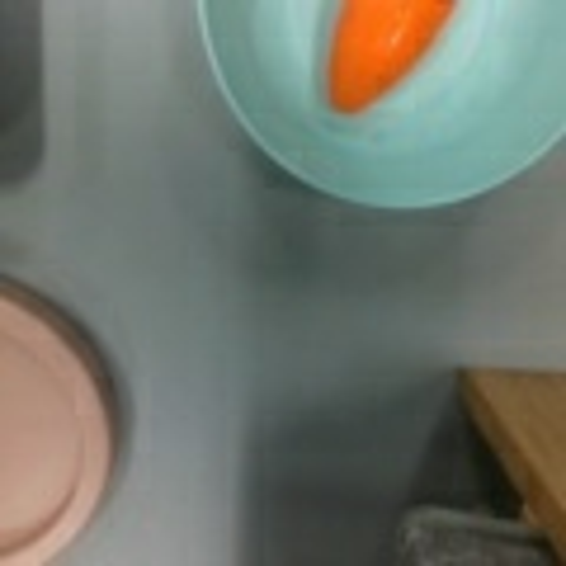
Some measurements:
How far is the surface at (483, 488) to the surface at (172, 370) in millimetres? Roughly is fine. Don't use digits.

one hundred forty-six millimetres

How far back from the surface at (431, 25) is the surface at (492, 488) along the optical axis in millimetres? Roughly is fine. Don't use digits.

eighty-four millimetres

The surface at (365, 176) is it farther from camera than the surface at (172, 370)? Yes or no?

no

Say the depth of the surface at (25, 290). (Unit: millimetres) Roughly is fine. Don't use digits.

two hundred eighty millimetres

Range to the surface at (63, 327) in millimetres? Roughly is fine. Don't use digits.

two hundred seventy-seven millimetres

